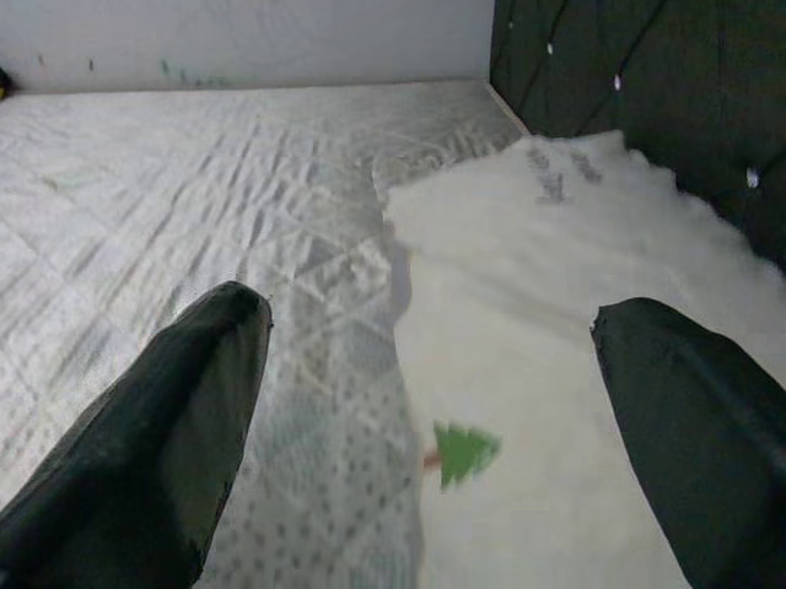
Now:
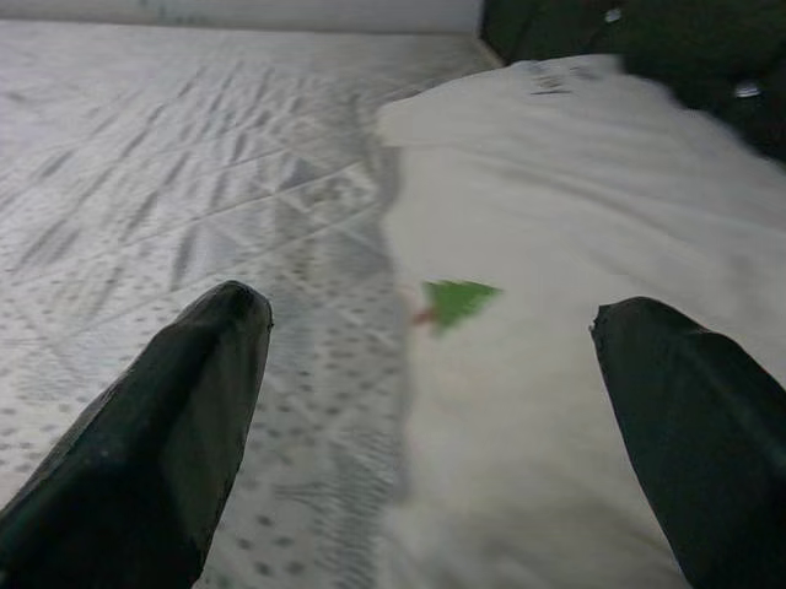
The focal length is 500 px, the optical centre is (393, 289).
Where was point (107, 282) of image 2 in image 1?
hidden
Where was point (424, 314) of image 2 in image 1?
[432, 458]
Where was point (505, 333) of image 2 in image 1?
[508, 494]
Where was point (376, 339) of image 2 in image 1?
[392, 445]
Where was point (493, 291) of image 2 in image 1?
[496, 444]
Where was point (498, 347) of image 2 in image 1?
[501, 510]
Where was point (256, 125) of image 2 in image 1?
[273, 200]
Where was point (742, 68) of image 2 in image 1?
[745, 159]
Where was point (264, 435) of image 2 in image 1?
[287, 562]
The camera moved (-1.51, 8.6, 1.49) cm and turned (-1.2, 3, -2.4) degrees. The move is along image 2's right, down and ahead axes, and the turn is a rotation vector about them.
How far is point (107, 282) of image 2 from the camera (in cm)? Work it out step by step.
In image 1: hidden, so can't triangulate
Depth ≈ 46.0 cm
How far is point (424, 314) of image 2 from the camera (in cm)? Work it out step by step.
In image 1: (432, 458)
Lens distortion: small
Without the rotation = (432, 458) rotated by (1.2, -3, 2.4) degrees = (399, 447)
Disparity in y = 447 − 314 = 133 px
Pixels from centre = 447 − 289 = 158 px
Depth = (focal length × move down − pixels from centre × move ahead) ÷ disparity = (500 × 8.6 − 158 × 1.49) ÷ 133 = (4300 − 235.42) ÷ 133 = 4064.58 ÷ 133 = 30.6 cm
